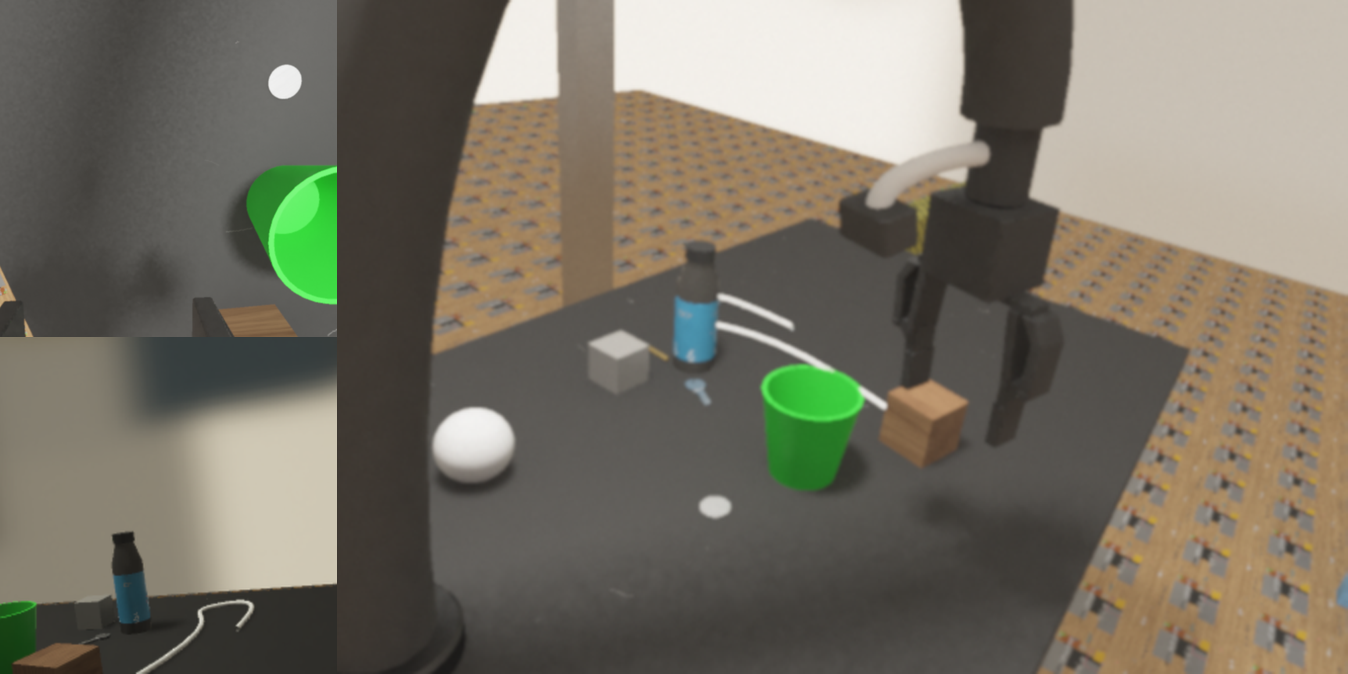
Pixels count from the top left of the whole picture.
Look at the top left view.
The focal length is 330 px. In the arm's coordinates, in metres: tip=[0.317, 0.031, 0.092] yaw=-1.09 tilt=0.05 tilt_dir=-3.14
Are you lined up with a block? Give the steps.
Block: pixel (266, 336)
Going straight down, the gripper lands at: (122, 224)
Offset right in the picture ≈ 0.110 m
Offset up in the picture ≈ -0.077 m
Picture right, in the arm's axes = (cos(yaw), sin(yaw)) = (cos(-1.09), sin(-1.09)) = (0.462, -0.887)
Picture up, in the arm's axes = (-sin(yaw), cos(yaw)) = (0.887, 0.462)
Move = offset right × picture right + offset up × picture up = 0.110 × (0.462, -0.887) + (-0.077) × (0.887, 0.462) = (-0.017, -0.133) m
Target = tip + move = (0.317, 0.031) + (-0.017, -0.133) = (0.300, -0.102) m
Length of the move = √((-0.017)² + (-0.133)²) = 0.134 m
Lined up (within 0.02 m)? 0.134 ≥ 0.02, so no
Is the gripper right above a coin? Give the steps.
Coin: pixel (284, 81)
Going straight down, the gripper lands at: (122, 224)
Offset right in the picture ≈ 0.124 m
Offset up in the picture ≈ 0.111 m
Picture right, in the arm's axes = (cos(yaw), sin(yaw)) = (cos(-1.09), sin(-1.09)) = (0.462, -0.887)
Picture up, in the arm's axes = (-sin(yaw), cos(yaw)) = (0.887, 0.462)
Move = offset right × picture right + offset up × picture up = 0.124 × (0.462, -0.887) + 0.111 × (0.887, 0.462) = (0.156, -0.059) m
Target = tip + move = (0.317, 0.031) + (0.156, -0.059) = (0.473, -0.028) m
Length of the move = √(0.156² + (-0.059)²) = 0.167 m
Lined up (within 0.02 m)? 0.167 ≥ 0.02, so no
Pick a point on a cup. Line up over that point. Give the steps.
Cup: pixel (320, 228)
Going straight down, the gripper lands at: (122, 224)
Offset right in the picture ≈ 0.155 m
Offset up in the picture ≈ 0.000 m
Picture right, in the arm's axes = (cos(yaw), sin(yaw)) = (cos(-1.09), sin(-1.09)) = (0.462, -0.887)
Picture up, in the arm's axes = (-sin(yaw), cos(yaw)) = (0.887, 0.462)
Move = offset right × picture right + offset up × picture up = 0.155 × (0.462, -0.887) + 0.000 × (0.887, 0.462) = (0.072, -0.137) m
Target = tip + move = (0.317, 0.031) + (0.072, -0.137) = (0.389, -0.106) m
Length of the move = √(0.072² + (-0.137)²) = 0.155 m
Already lined up (within 0.02 m)? 0.155 ≥ 0.02, so no
